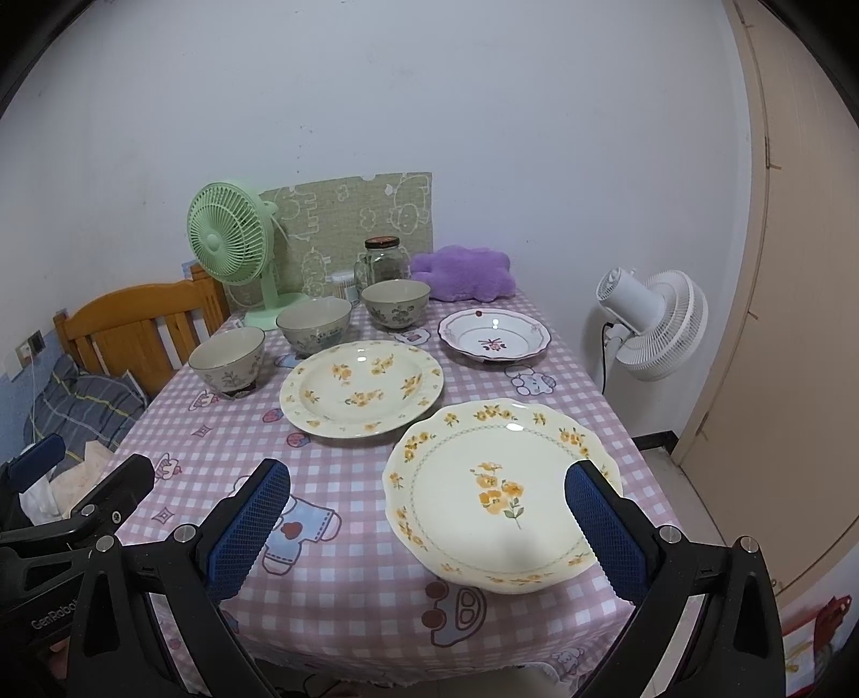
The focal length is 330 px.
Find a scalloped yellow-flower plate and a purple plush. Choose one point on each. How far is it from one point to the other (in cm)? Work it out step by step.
Scalloped yellow-flower plate: at (359, 389), depth ≈ 43.6 cm
Purple plush: at (457, 272), depth ≈ 66.9 cm
Difference across the image ≈ 27.5 cm
Depth difference = 66.9 - 43.6 = 23.3 cm
Distance = sqrt(difference across the image^2 + depth difference^2) = sqrt(27.5^2 + 23.3^2) = 36.0 cm
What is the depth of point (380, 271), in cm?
65.3
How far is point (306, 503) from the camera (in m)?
0.286
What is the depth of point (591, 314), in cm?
83.7
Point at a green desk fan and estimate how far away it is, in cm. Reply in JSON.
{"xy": [231, 224], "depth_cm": 46.3}
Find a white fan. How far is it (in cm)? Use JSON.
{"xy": [660, 313], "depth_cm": 60.4}
